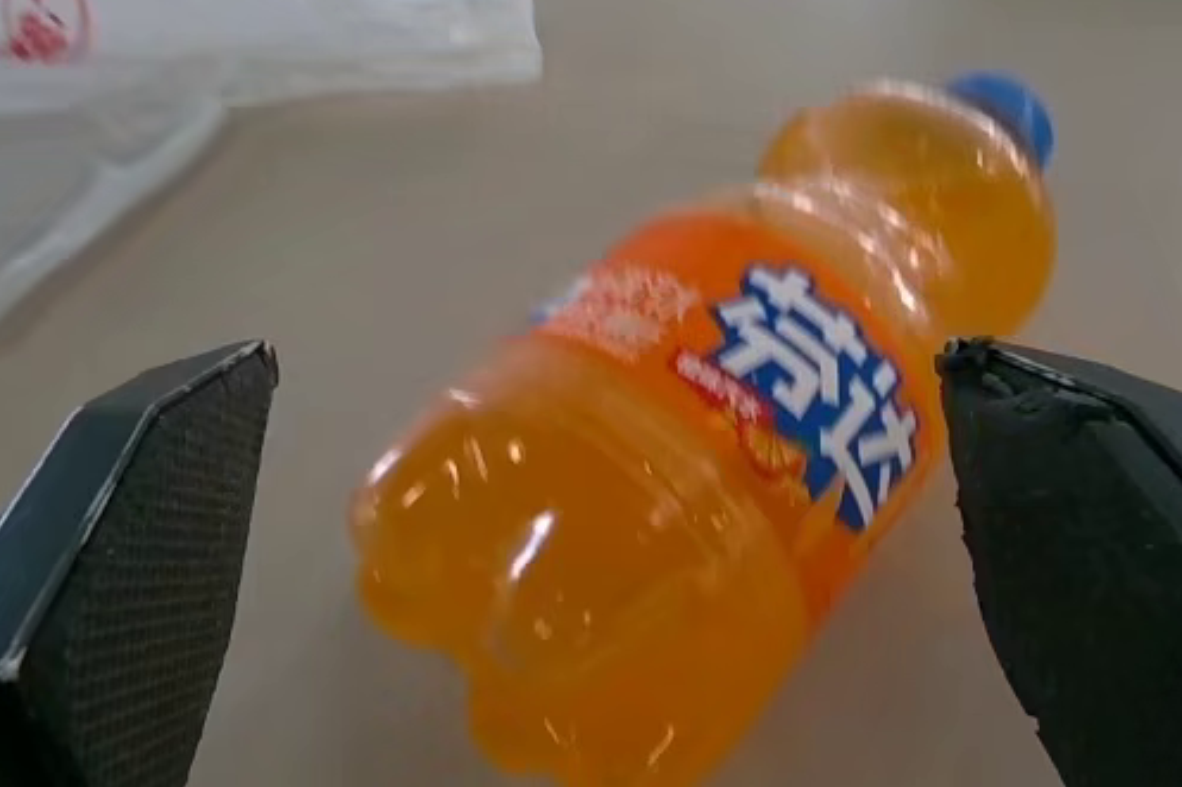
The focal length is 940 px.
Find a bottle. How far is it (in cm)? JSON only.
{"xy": [624, 521], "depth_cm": 11.0}
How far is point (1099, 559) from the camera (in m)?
0.072
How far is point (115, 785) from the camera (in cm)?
6.4
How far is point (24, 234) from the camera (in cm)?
22.3
